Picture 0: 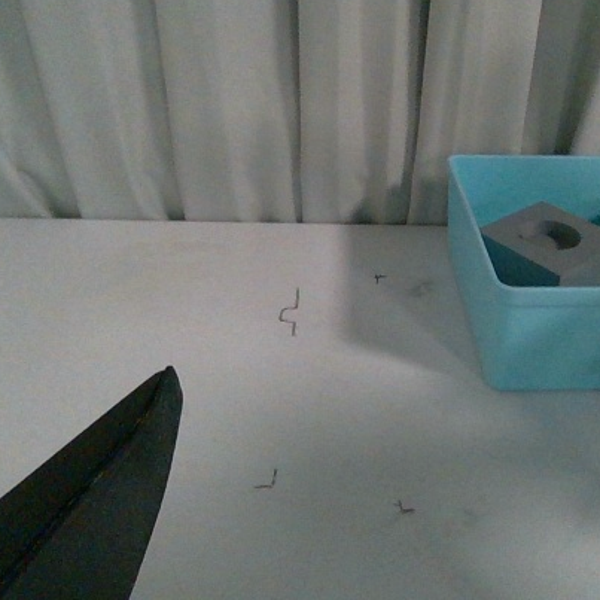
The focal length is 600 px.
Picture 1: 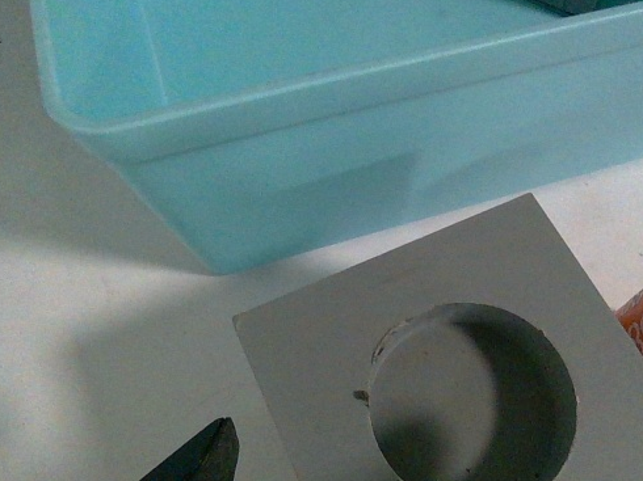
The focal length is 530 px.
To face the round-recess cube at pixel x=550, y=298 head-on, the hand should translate 32 mm to the right and 5 mm up.
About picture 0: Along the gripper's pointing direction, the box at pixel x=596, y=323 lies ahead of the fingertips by 262 mm.
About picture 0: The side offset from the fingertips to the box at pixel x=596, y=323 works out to 162 mm to the right.
